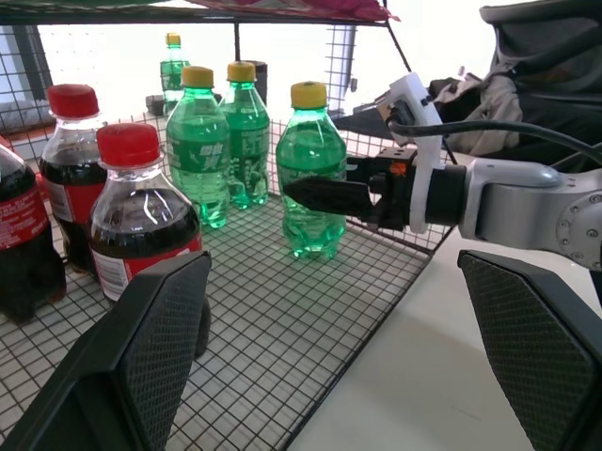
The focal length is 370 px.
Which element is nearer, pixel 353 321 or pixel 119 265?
pixel 119 265

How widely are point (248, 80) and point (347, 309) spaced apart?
258 mm

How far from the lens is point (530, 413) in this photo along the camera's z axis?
72 millimetres

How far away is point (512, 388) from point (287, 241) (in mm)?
316

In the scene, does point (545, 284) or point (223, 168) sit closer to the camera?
point (545, 284)

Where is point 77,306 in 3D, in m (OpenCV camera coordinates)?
(-0.177, 0.063, 0.290)

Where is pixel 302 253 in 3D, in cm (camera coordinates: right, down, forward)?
(0.1, 2.5, 35.9)

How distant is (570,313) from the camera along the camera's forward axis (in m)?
0.07

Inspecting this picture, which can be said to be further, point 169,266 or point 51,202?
point 51,202

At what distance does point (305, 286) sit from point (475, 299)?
0.24 metres

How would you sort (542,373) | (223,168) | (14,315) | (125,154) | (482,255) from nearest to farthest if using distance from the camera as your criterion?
(542,373) → (482,255) → (125,154) → (14,315) → (223,168)

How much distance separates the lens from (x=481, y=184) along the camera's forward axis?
0.25 meters

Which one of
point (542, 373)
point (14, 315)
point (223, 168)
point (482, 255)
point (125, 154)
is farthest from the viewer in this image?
point (223, 168)

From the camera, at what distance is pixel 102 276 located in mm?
210

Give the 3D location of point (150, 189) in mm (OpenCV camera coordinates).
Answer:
(-84, -21, 204)

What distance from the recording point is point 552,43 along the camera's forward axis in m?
0.85

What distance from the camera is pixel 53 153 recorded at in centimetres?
26.0

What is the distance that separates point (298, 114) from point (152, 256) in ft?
0.55

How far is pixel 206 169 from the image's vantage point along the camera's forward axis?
0.35 m

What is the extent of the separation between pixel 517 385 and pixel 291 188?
24.7 centimetres

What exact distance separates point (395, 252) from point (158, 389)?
1.116 feet

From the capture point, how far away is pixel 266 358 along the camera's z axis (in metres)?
0.26

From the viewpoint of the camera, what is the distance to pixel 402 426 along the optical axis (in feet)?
0.73
